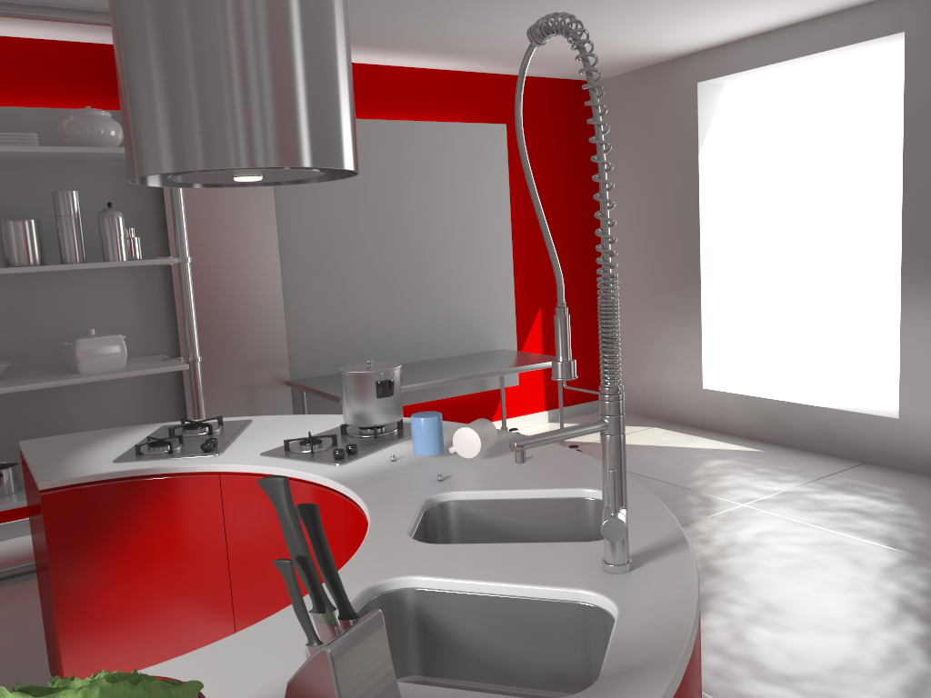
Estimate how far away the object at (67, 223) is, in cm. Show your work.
Endpoints: (64, 190), (73, 263)
Actual span ~ 33.8 cm
Span in the image = sqrt((73 - 64)**2 + (263 - 190)**2) = 74 px
Focal length ~ 810 px
Distance from the camera = focal length * actual span / span in the image = 810 * 33.8 / 74 = 370.0 cm
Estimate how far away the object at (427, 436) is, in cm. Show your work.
Endpoints: (427, 411), (427, 456)
Actual span ~ 11.6 cm
Span in the image = 456 - 411 = 45 px
Distance from the camera = focal length * actual span / span in the image = 810 * 11.6 / 45 = 208.8 cm
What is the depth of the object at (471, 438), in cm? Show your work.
Endpoints: (450, 451), (495, 426)
Actual span ~ 13.1 cm
Span in the image = sqrt((495 - 450)**2 + (451 - 426)**2) = 51 px
Distance from the camera = focal length * actual span / span in the image = 810 * 13.1 / 51 = 208.1 cm
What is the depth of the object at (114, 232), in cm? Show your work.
Endpoints: (109, 202), (116, 261)
Actual span ~ 27.9 cm
Span in the image = sqrt((116 - 109)**2 + (261 - 202)**2) = 59 px
Distance from the camera = focal length * actual span / span in the image = 810 * 27.9 / 59 = 383.0 cm
